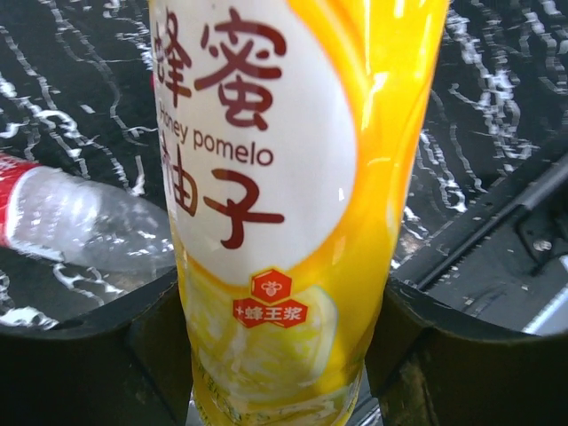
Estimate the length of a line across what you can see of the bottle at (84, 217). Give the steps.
Physical size ~ 6.2 cm
Opposite edges: (71, 263), (95, 182)
Size in pixels = sqrt((95 - 71)**2 + (263 - 182)**2) = 84 px
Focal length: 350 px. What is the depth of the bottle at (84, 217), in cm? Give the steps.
Distance = focal length * physical size / size in pixels = 350 * 6.2 / 84 = 25.8 cm
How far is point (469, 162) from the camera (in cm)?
39.6
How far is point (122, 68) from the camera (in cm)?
30.4
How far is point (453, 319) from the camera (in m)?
0.08
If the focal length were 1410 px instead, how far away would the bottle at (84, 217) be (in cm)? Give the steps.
Distance = focal length * physical size / size in pixels = 1410 * 6.2 / 84 = 104.1 cm
